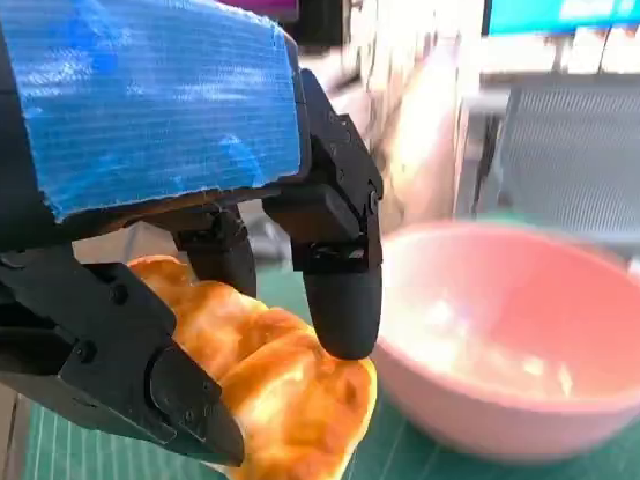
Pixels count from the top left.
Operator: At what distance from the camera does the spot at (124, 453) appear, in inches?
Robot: The spot at (124, 453) sits about 11.6 in away.
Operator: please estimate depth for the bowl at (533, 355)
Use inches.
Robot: I'd say 13.8 in.
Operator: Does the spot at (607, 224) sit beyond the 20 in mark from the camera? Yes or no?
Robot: Yes.
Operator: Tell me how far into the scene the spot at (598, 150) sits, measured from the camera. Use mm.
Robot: Its depth is about 1023 mm.
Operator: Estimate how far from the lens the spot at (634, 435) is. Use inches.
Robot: The camera is 12.1 in from the spot at (634, 435).
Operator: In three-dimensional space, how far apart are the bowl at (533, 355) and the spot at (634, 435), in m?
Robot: Roughly 0.078 m.
